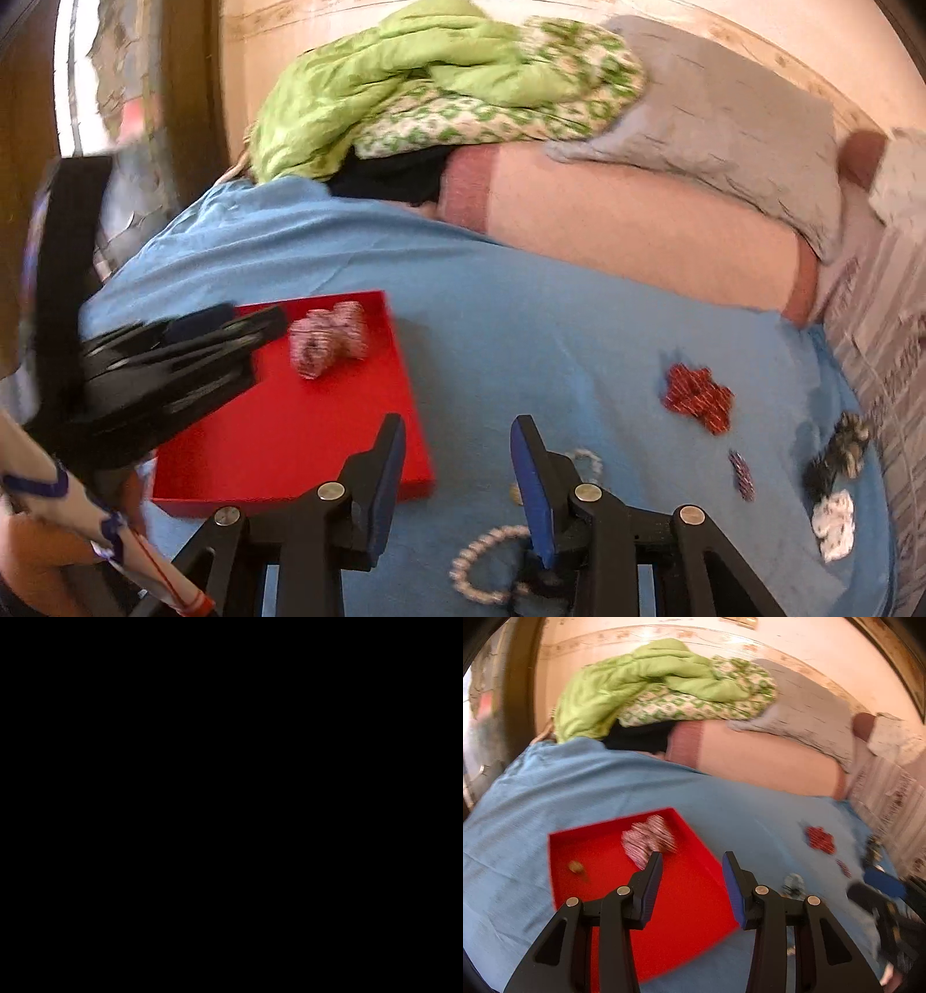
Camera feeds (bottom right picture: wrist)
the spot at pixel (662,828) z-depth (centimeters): 28.4
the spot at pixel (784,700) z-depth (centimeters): 49.5
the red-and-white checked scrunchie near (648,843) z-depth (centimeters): 25.5
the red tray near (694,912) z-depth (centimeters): 21.6
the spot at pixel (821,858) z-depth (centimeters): 34.4
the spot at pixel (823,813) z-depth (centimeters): 52.3
